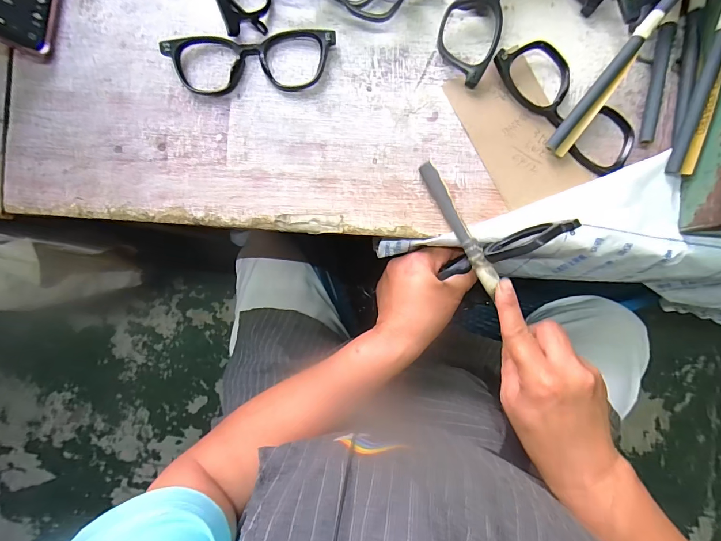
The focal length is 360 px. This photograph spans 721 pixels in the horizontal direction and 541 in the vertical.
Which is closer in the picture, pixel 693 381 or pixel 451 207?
pixel 451 207

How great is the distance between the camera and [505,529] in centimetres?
17.4

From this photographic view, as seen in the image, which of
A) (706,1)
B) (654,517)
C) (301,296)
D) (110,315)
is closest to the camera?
(654,517)

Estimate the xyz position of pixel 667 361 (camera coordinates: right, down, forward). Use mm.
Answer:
(866, 256, 1010)

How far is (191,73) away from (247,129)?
2.72 inches

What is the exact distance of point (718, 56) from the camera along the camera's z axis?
25.8 centimetres

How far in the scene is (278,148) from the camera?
30.2 centimetres

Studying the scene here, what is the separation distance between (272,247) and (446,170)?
0.341 metres

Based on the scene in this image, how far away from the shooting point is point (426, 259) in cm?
30.6

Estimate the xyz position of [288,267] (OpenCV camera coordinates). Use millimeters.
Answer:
(-108, -4, 541)

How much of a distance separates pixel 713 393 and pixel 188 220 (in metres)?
1.398

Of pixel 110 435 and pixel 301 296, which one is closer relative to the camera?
pixel 301 296

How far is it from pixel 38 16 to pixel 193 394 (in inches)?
37.31

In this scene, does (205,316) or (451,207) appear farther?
(205,316)

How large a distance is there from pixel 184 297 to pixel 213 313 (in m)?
0.103

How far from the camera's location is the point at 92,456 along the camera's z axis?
1.031 m

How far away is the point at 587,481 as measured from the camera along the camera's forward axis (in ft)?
0.782

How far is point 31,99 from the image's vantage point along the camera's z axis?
0.311 meters

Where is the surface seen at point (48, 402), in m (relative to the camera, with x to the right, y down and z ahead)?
(-0.902, 0.382, 1.036)

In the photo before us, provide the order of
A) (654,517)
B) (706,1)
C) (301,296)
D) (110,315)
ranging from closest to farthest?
(654,517) < (706,1) < (301,296) < (110,315)

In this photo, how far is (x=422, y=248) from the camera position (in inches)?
12.39

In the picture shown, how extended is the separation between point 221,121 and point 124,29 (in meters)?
0.117

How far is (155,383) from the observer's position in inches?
40.74
